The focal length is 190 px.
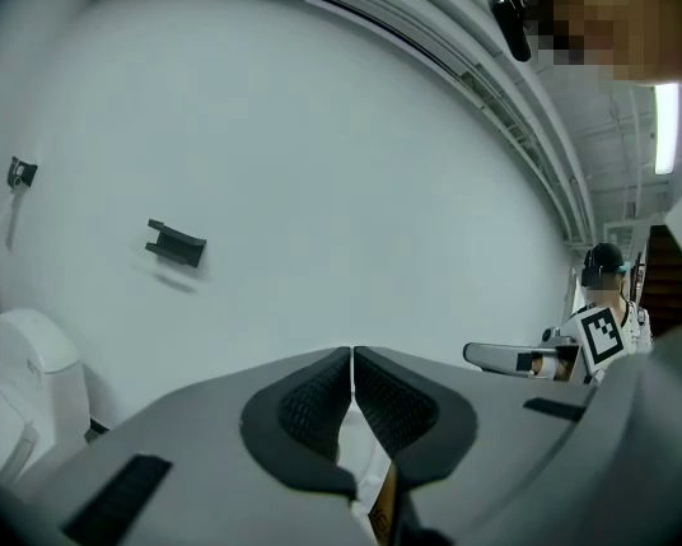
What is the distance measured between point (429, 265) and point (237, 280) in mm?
775

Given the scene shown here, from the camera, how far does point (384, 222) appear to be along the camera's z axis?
28.80 inches

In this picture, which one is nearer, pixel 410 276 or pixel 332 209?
pixel 332 209

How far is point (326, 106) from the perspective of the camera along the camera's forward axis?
1.989 ft

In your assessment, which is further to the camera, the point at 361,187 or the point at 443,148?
the point at 443,148

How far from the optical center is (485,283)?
985 mm

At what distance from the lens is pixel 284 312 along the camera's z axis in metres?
0.64

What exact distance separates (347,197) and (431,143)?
59.3 cm

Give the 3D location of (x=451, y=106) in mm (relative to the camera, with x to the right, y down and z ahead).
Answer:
(687, -1032, 835)

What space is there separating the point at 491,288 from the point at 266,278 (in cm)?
125.3

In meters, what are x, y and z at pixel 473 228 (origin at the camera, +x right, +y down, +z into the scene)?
(0.746, -0.239, 0.922)

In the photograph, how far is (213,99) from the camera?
0.47 metres

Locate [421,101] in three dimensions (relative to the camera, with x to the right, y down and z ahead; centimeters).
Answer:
(43.7, -92.9, 75.7)

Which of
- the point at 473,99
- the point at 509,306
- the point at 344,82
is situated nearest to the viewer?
the point at 344,82

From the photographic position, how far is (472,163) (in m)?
0.91

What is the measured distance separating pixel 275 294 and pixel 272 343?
0.560 feet

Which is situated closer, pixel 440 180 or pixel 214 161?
pixel 214 161

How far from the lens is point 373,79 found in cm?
65.7

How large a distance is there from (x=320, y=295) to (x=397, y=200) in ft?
1.63

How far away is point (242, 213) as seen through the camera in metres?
0.56

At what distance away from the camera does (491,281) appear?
39.84 inches

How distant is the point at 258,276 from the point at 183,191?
1.245ft

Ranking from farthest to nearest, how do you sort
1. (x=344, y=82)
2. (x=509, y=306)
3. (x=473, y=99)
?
(x=509, y=306) → (x=473, y=99) → (x=344, y=82)
